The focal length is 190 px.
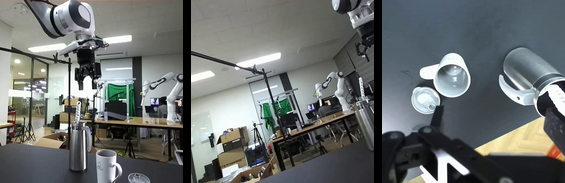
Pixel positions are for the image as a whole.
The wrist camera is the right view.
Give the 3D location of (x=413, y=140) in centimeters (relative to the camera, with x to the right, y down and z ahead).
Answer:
(-3.6, 3.0, 11.0)

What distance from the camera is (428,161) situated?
0.12 m

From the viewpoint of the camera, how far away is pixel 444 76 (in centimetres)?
51.3

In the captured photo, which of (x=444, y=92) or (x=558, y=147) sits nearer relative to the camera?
(x=558, y=147)

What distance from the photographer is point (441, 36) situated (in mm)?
505

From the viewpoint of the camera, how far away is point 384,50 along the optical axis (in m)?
0.51

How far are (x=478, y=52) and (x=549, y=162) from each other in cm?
46.4

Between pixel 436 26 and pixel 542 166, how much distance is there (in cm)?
47.1

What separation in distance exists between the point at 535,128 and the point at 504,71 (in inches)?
48.99

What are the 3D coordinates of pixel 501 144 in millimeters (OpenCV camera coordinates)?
(245, 476, 1693)

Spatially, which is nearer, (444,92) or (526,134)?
(444,92)

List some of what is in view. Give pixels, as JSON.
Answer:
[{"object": "clear lid", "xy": [425, 99]}]

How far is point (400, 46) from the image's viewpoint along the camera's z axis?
1.655 ft

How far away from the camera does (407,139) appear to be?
11.0 cm

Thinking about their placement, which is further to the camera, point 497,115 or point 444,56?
point 497,115

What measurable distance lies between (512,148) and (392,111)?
1375 mm

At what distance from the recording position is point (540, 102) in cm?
35.4

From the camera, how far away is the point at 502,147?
170.9 cm
